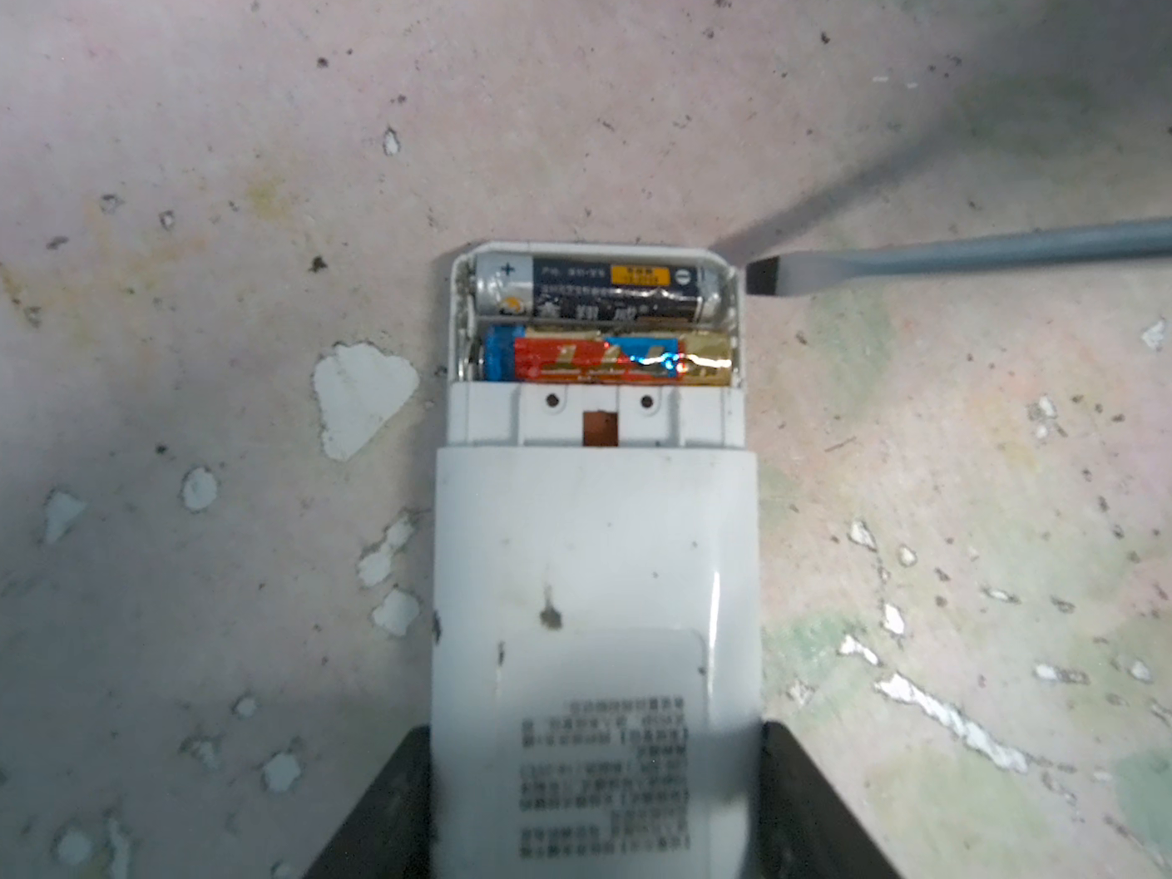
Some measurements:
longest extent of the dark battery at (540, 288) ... 4 centimetres
